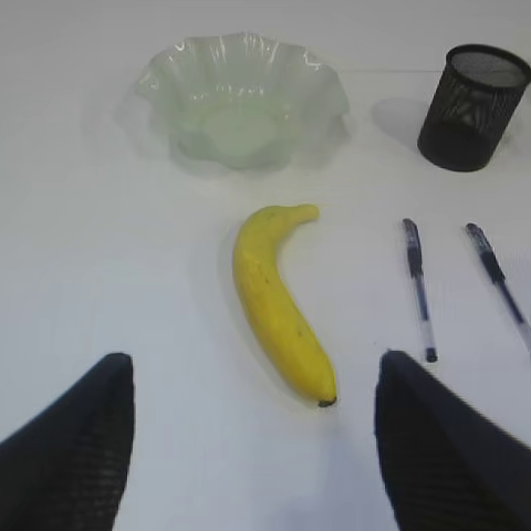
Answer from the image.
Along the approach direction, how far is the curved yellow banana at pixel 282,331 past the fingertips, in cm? Around 24.6 centimetres forward.
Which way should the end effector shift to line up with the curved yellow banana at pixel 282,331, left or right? Right.
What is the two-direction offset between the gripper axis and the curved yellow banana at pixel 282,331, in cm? Shift 2.4 centimetres right and 12.6 centimetres down.
